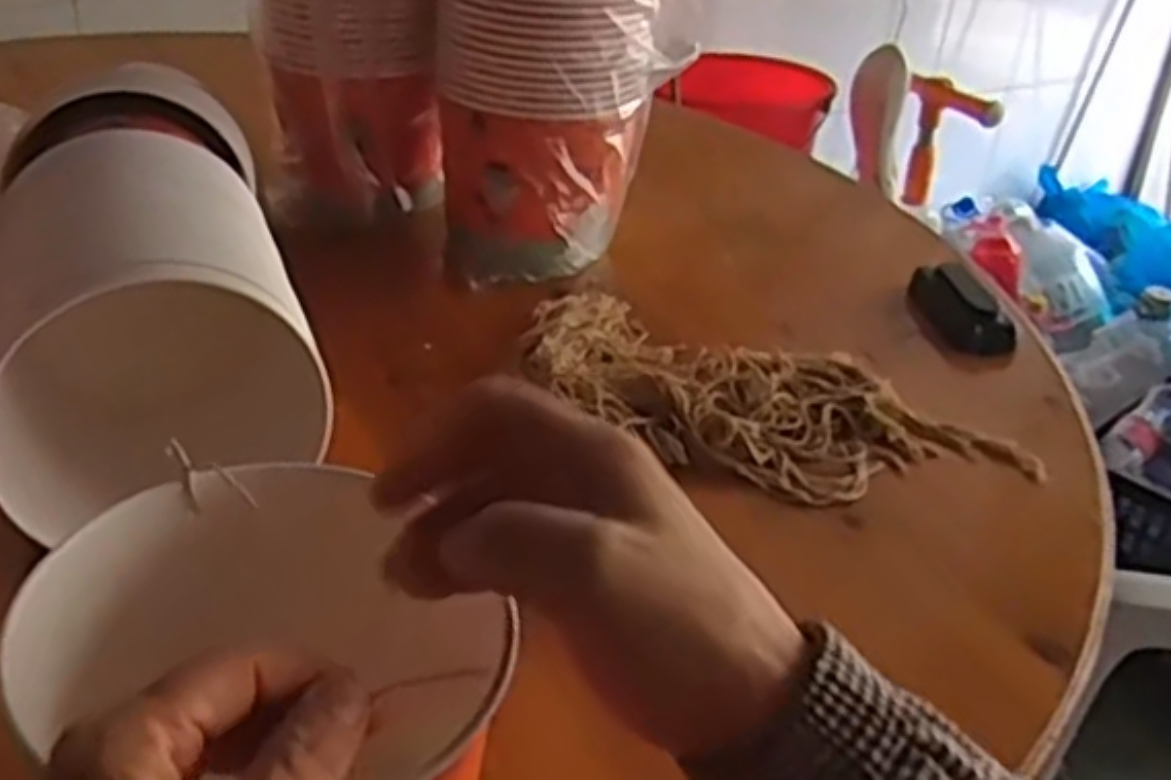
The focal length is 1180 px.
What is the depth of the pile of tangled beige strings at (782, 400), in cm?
74.3
